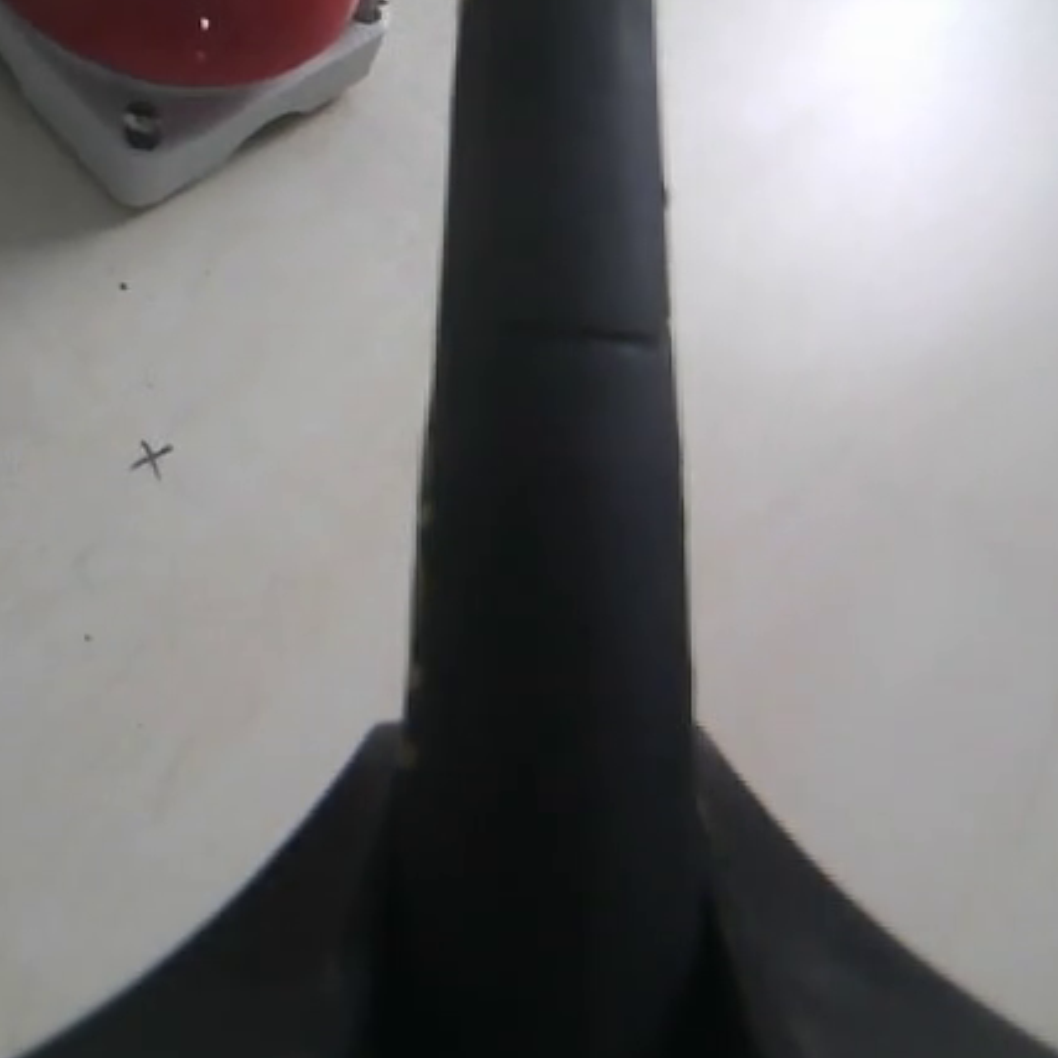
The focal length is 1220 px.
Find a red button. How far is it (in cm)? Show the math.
Location: (172, 13)
Opposite edges: (21, 13), (353, 13)
Size in pixels = 353 − 21 = 332 px
Actual size ≈ 7.2 cm
Depth = focal length × actual size / size in pixels = 1220 × 7.2 / 332 = 26.5 cm
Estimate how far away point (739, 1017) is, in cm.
6.8
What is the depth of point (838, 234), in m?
0.393
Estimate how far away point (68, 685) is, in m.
0.257
